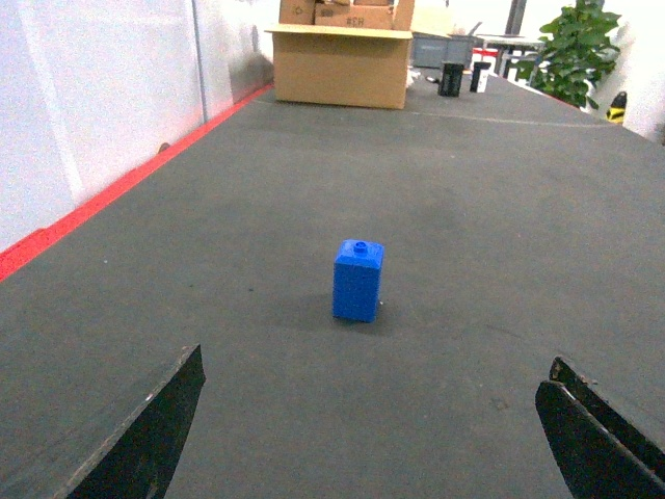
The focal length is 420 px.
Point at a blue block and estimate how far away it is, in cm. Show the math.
Position in the image: (356, 283)
Edges: (353, 319), (360, 241)
Span in the image = sqrt((360 - 353)^2 + (319 - 241)^2) = 78 px
Physical span: about 8.3 cm
Depth = focal length * physical span / span in the image = 420 * 8.3 / 78 = 44.7 cm
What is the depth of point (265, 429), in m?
0.33
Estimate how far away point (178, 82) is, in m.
1.02
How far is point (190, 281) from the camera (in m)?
0.50
